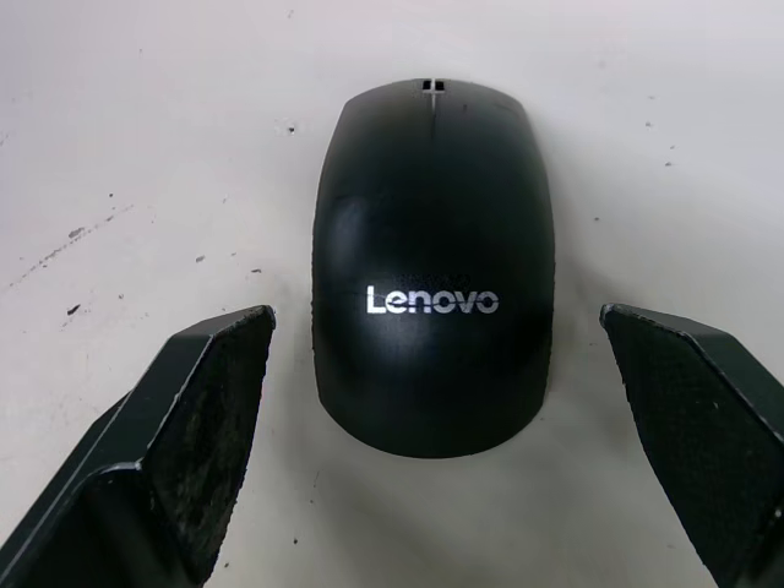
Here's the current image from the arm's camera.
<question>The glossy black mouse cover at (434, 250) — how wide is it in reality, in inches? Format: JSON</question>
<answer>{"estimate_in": 2.1}</answer>
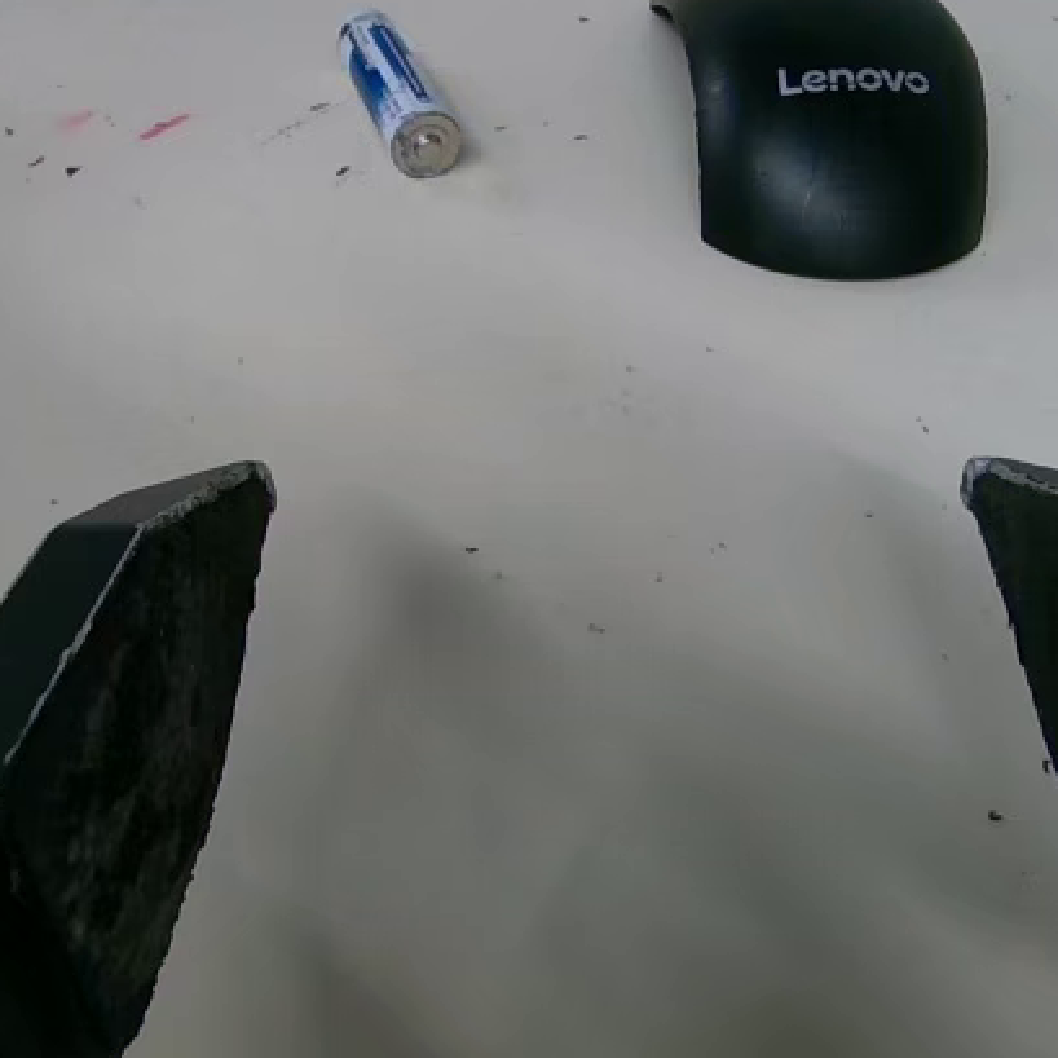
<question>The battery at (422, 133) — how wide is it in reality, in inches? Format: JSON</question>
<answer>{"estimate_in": 0.5}</answer>
